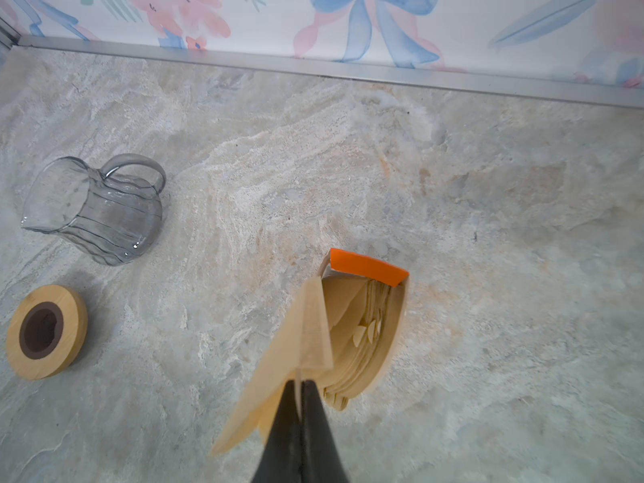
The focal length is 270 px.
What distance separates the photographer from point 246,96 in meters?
0.362

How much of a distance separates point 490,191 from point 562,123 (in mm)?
101

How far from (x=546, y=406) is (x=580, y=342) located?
6.1 cm

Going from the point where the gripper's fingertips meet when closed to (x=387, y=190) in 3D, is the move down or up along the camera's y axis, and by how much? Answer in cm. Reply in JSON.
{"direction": "up", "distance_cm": 10.3}

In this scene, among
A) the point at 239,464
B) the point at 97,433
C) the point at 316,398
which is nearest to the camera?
the point at 316,398

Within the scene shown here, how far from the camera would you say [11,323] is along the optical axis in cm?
29.5

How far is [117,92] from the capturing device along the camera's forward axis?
0.394 meters

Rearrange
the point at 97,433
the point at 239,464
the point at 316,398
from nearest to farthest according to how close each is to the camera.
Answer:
1. the point at 316,398
2. the point at 239,464
3. the point at 97,433

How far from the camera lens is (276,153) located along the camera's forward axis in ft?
1.107

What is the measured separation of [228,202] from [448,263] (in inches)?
10.19

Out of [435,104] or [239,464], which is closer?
[239,464]

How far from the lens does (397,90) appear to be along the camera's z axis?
1.108ft

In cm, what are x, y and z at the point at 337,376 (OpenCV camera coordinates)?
(1.1, 10.1, 21.8)

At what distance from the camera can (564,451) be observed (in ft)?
0.798

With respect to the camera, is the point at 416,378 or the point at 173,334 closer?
the point at 416,378

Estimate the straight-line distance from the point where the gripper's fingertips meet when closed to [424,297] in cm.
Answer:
21.7

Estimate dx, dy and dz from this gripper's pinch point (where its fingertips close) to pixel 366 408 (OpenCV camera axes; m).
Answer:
(0.051, 0.099, 0.169)

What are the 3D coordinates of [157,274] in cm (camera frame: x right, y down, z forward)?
(-20.4, 3.8, 31.8)

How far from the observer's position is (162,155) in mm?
357

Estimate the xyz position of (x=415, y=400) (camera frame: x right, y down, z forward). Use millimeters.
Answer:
(86, 139, 261)

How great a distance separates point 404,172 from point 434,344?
6.76 inches

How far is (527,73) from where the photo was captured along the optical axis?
0.338m

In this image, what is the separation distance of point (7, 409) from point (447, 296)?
0.530m

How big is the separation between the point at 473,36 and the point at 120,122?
47.6 centimetres

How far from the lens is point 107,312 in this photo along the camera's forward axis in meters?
0.314

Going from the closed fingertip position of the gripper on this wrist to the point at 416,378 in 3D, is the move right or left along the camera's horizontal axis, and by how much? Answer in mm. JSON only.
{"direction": "right", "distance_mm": 97}
